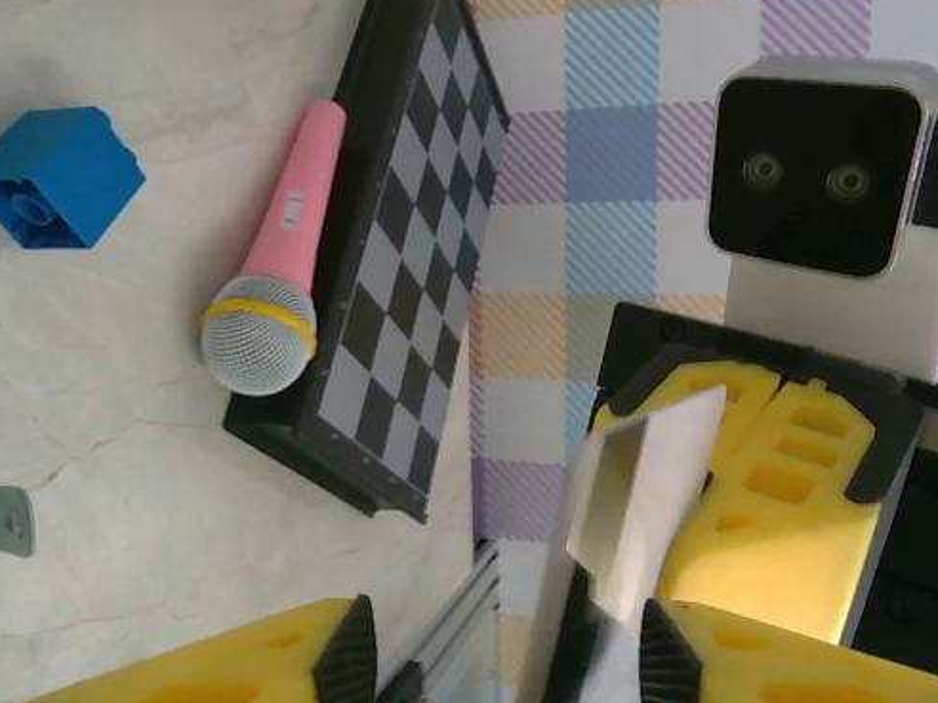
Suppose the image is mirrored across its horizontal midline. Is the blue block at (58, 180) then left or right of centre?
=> left
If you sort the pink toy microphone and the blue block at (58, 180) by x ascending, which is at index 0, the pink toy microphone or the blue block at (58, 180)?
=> the blue block
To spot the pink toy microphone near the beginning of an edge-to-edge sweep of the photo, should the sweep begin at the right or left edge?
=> left
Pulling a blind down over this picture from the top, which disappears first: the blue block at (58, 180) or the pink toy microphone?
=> the blue block
